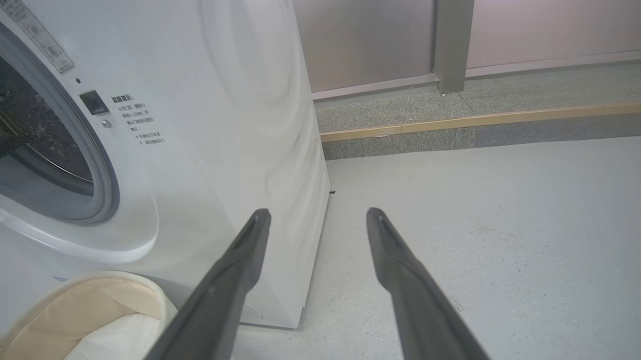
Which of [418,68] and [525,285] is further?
[418,68]

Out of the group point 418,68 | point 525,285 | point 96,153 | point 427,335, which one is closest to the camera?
point 427,335

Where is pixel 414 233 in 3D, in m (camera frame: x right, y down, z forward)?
(0.238, 0.138, 0.609)

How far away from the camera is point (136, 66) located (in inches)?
7.36

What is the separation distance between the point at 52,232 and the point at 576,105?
135.4cm

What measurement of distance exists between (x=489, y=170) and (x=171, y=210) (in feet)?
2.719

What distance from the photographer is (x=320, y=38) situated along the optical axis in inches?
38.92

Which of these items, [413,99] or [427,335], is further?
[413,99]

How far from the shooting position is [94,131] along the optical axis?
0.260m

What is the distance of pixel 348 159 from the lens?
92.8 cm

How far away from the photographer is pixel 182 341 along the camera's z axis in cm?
5.6

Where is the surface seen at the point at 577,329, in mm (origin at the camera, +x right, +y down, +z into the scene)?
(433, 254, 384)

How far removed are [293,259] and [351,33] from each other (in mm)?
907

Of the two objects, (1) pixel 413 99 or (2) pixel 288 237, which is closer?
(2) pixel 288 237

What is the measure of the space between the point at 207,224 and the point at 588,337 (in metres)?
0.613

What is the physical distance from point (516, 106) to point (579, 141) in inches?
9.08

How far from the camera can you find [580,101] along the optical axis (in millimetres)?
739

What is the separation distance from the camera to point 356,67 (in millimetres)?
1038

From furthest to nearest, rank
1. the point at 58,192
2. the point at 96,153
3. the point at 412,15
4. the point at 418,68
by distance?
1. the point at 418,68
2. the point at 412,15
3. the point at 58,192
4. the point at 96,153

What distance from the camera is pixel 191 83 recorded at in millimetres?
229

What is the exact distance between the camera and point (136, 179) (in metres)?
0.289

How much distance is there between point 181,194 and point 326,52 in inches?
37.13

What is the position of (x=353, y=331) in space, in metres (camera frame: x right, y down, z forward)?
(0.065, 0.287, 0.458)
